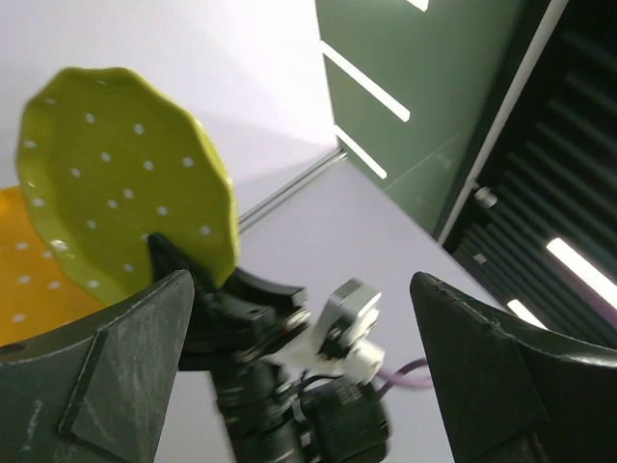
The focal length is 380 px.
**How far from the tips of my gripper is the orange plate at x=41, y=301? Reply in plain English.**
My estimate: 13.7 inches.

**how far in front of the tool tip is the dotted green plate at x=119, y=166, along the approach
Reply in plain English.**
The dotted green plate at x=119, y=166: 5.6 inches.

**how much left or right till im lined up with the dotted green plate at x=119, y=166
Reply in plain English.**
About 5.7 inches left, I think.

